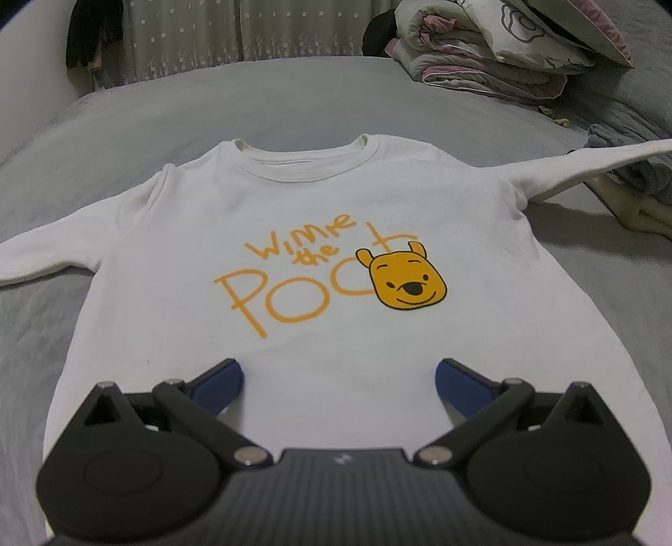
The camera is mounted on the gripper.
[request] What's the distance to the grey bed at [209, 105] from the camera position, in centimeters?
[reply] ~47.1 cm
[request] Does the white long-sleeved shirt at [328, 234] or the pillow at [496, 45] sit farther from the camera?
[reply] The pillow
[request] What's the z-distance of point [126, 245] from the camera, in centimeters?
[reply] ~19.6 cm
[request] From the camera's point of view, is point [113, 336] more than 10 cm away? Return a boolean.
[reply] True
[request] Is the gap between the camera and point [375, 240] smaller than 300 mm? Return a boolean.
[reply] True
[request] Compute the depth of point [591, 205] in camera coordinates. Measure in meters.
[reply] ~0.299 m
